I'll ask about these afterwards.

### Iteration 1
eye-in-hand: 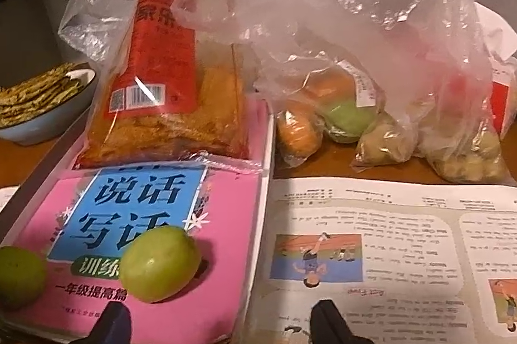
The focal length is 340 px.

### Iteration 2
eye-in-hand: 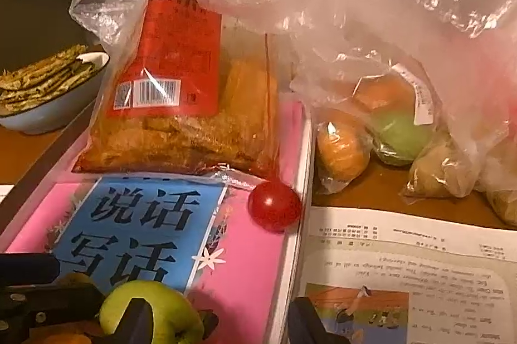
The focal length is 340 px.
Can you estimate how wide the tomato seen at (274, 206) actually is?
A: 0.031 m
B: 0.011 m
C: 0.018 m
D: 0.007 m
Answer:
A
